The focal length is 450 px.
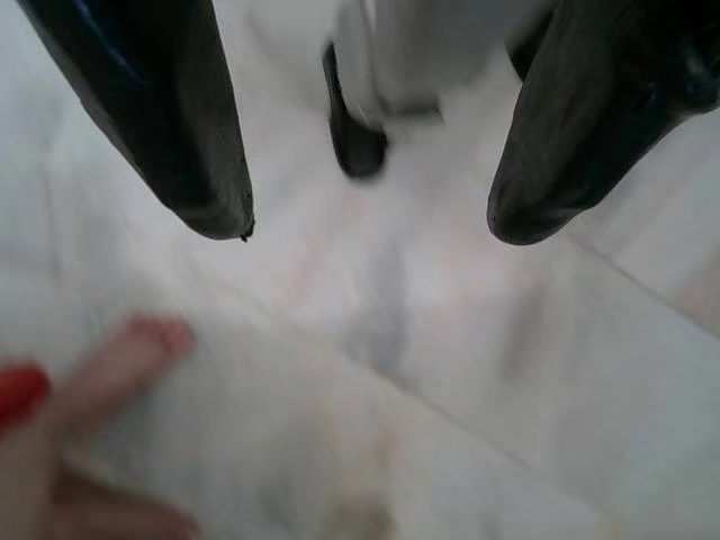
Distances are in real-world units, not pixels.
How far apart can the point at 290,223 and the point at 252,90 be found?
0.178m

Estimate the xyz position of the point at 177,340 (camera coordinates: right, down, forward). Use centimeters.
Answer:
(-23.9, 8.6, 58.4)

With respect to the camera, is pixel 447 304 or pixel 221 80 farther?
pixel 447 304

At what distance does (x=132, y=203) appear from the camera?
1.942ft

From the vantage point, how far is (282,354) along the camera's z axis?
617 millimetres

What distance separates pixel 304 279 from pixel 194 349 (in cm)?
17.7

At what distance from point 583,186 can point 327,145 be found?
1.824ft

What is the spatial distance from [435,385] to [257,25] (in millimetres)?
538

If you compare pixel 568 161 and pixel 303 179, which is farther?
pixel 303 179

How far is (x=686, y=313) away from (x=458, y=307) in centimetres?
36.1

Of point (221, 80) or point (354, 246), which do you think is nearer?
point (221, 80)

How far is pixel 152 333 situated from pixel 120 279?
8.7 centimetres

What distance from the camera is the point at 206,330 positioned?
60.8 cm

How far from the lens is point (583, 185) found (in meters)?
0.071

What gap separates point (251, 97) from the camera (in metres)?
0.585

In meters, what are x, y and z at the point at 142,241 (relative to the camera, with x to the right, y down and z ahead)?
(-0.290, -0.043, 0.596)

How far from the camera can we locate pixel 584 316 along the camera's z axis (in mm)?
655

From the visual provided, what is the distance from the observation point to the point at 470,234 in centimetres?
62.6

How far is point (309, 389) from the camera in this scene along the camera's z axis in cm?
62.5

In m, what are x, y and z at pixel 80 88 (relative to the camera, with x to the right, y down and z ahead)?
(-0.038, -0.025, 0.061)

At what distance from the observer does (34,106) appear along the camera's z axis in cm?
57.8
